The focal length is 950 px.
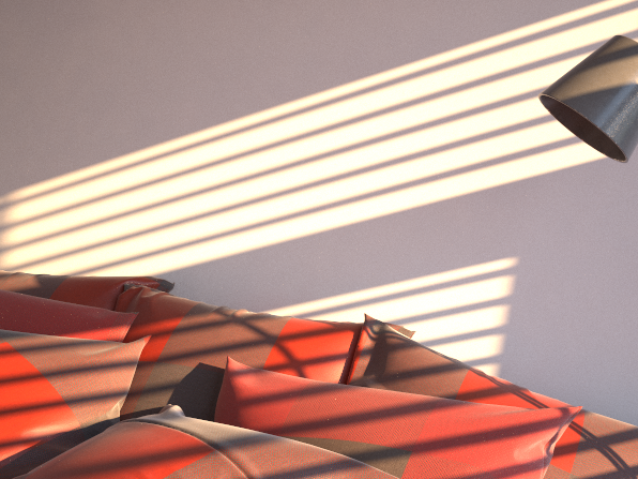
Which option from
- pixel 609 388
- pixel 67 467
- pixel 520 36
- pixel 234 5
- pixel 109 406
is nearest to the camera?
pixel 67 467

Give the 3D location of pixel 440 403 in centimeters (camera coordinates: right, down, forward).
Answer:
(23, 31, 178)

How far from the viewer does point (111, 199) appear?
2728mm

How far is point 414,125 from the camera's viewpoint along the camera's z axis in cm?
239

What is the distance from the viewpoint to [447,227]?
2.34m

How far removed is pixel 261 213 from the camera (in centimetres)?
254

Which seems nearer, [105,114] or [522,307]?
[522,307]

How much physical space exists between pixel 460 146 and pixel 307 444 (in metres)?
0.99

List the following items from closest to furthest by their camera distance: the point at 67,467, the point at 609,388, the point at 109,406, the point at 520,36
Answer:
the point at 67,467, the point at 109,406, the point at 609,388, the point at 520,36

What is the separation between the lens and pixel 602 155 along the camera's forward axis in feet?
7.26

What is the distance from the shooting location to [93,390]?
6.55ft

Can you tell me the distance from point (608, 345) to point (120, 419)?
1.12 meters

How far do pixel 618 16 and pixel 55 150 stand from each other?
1600mm

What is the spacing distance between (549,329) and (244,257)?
82cm

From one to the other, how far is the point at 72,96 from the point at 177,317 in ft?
2.97

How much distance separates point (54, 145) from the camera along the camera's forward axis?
9.27 ft

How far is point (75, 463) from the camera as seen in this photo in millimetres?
1575

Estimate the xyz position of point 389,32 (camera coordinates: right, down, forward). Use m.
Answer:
(0.17, -0.52, 2.44)

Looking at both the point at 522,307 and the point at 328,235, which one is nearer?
the point at 522,307

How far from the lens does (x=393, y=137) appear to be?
2.41 m

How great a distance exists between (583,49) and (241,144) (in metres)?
0.90

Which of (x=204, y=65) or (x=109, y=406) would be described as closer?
(x=109, y=406)

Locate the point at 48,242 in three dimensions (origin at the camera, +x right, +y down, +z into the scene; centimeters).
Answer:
(-81, 1, 281)
